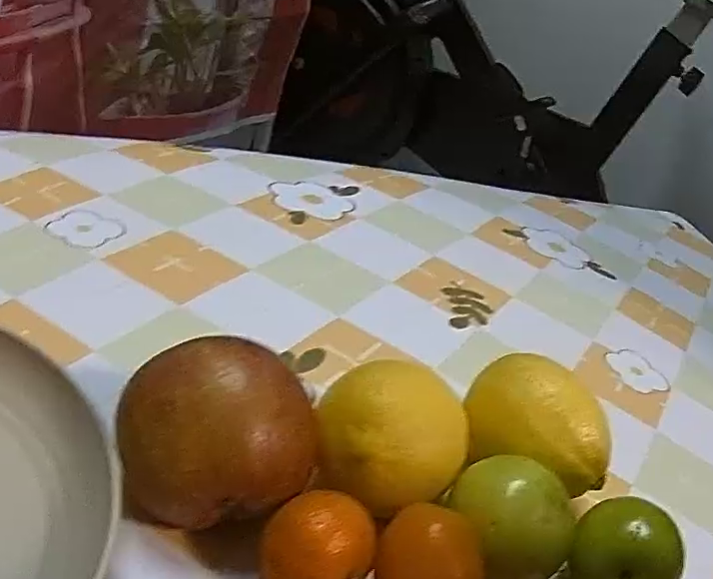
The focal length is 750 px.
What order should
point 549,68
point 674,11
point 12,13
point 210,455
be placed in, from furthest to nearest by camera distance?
point 549,68
point 674,11
point 12,13
point 210,455

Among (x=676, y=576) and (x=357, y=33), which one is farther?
(x=357, y=33)

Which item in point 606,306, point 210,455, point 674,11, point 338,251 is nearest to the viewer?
point 210,455

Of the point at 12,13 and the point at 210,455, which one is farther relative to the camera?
the point at 12,13

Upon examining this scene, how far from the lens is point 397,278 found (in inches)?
16.68

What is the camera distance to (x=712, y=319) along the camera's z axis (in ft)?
1.688

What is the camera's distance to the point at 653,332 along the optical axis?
462mm

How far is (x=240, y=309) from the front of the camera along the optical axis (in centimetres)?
35.7

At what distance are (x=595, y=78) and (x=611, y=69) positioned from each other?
0.041 m

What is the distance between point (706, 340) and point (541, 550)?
0.314 metres

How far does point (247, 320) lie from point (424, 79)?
115.2 cm

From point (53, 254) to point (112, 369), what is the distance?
9.7 cm

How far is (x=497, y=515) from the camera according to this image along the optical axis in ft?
0.765

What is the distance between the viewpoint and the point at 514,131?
51.77 inches

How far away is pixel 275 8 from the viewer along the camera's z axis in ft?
4.220

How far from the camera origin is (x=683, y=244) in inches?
25.52

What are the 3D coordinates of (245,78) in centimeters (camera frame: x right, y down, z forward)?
(-19.4, -39.0, 131.6)

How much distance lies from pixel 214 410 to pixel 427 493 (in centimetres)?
7.8

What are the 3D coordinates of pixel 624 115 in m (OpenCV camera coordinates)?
(0.460, -0.318, 1.219)

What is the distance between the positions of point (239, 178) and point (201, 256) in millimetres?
114

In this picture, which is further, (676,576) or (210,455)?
(676,576)

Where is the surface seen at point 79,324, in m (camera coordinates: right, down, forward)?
(-0.122, 0.013, 0.316)

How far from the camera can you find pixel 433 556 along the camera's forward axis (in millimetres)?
216
